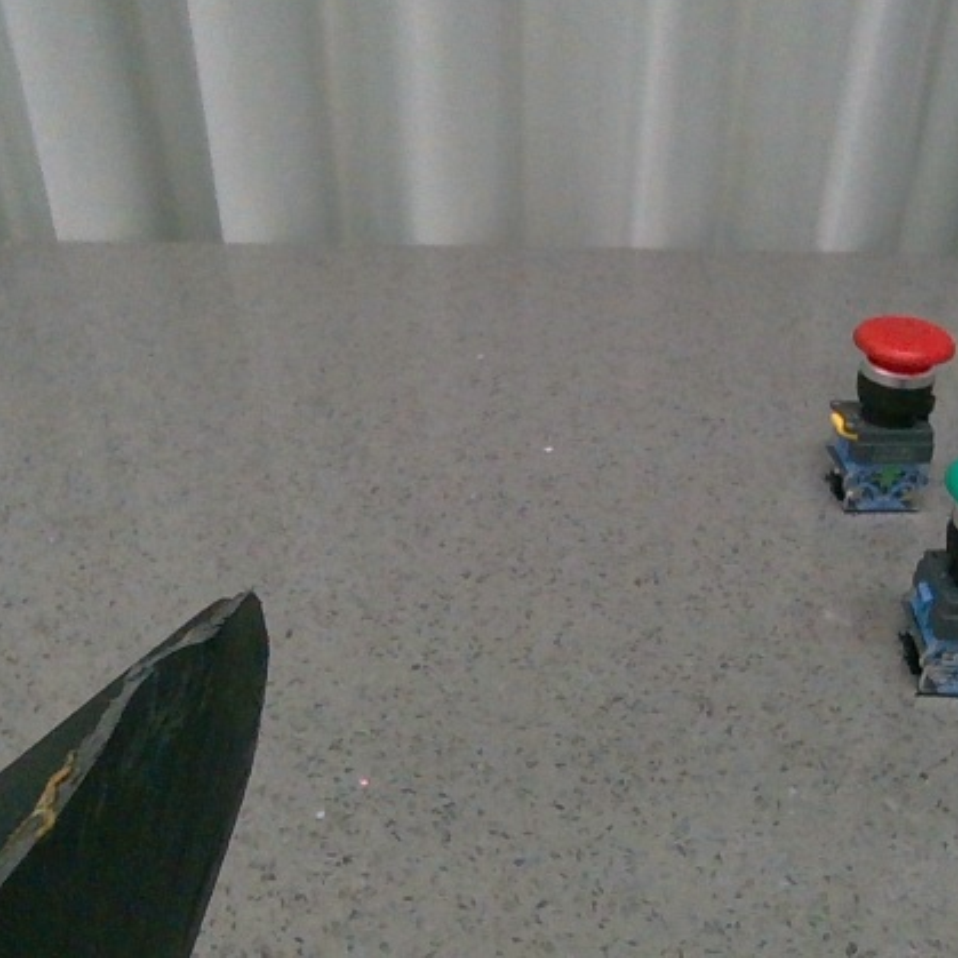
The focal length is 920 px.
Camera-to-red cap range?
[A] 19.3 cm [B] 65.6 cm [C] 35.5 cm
C
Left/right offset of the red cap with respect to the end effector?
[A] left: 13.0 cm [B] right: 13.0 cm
B
